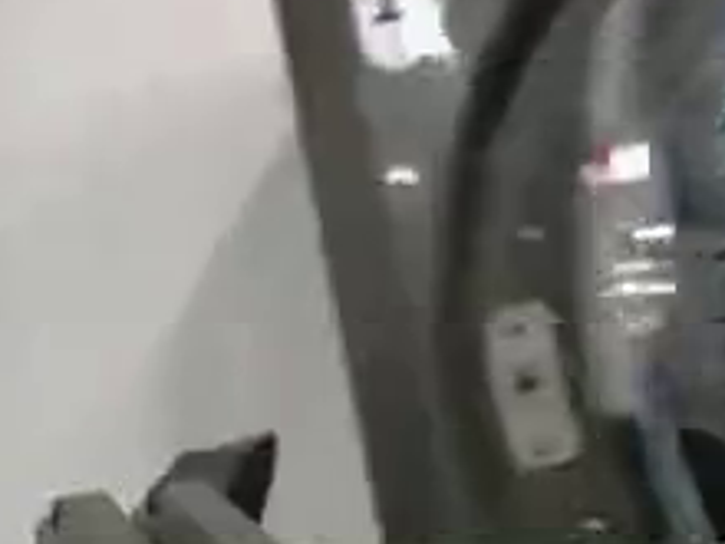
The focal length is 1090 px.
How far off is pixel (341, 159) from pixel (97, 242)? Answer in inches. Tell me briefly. Close to 31.5 inches.
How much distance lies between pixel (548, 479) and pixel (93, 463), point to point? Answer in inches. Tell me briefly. Best guess: 33.8 inches.
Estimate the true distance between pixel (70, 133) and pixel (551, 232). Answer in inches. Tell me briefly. roughly 35.8 inches
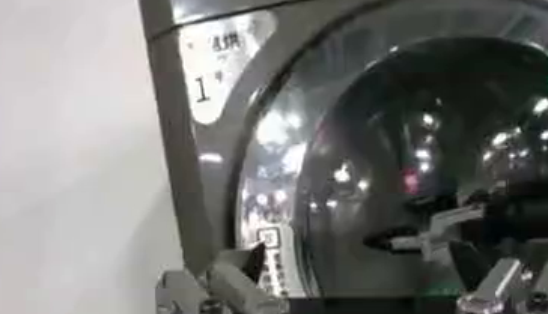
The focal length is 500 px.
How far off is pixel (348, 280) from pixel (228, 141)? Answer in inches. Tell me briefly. Close to 8.3 inches.
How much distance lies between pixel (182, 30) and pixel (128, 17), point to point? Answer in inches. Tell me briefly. Best guess: 33.9 inches.
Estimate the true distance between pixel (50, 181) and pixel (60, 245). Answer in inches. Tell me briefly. roughly 6.4 inches
